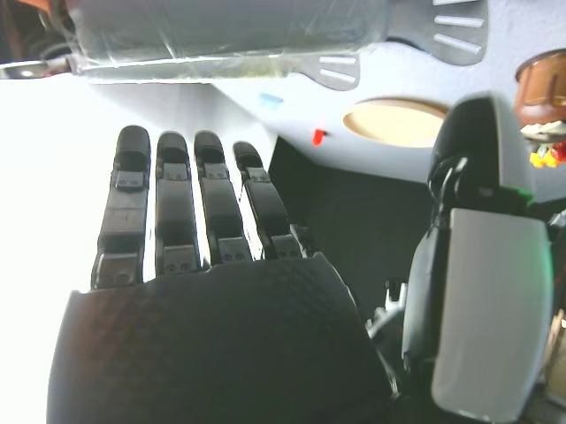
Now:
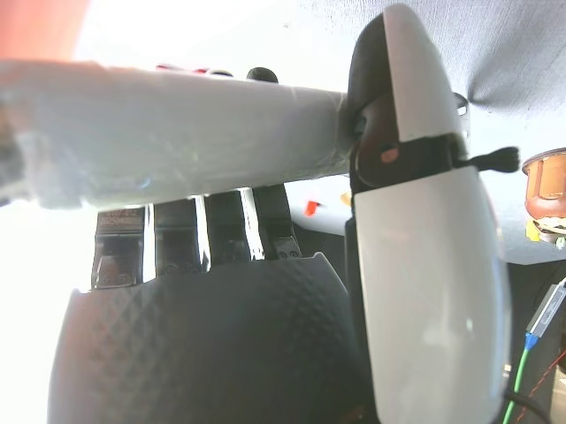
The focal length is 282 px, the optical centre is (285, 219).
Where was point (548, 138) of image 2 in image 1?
[535, 38]
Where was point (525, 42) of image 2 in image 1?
out of view
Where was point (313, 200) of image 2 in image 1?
[320, 127]
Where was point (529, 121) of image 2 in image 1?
[512, 18]
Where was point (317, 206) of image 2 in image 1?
[324, 135]
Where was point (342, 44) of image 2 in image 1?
out of view
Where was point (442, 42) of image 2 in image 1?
out of view
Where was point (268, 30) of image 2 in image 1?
out of view
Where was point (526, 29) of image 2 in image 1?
out of view
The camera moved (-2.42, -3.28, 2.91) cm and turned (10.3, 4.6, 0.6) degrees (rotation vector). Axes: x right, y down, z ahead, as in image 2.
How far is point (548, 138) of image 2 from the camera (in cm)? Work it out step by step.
Same point in image 1: (535, 38)
Lens distortion: too large to triangulate
Depth by eye: about 17.4 cm
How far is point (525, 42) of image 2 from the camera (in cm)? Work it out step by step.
Same point in image 1: out of view, so can't triangulate
Depth by eye: about 11.7 cm
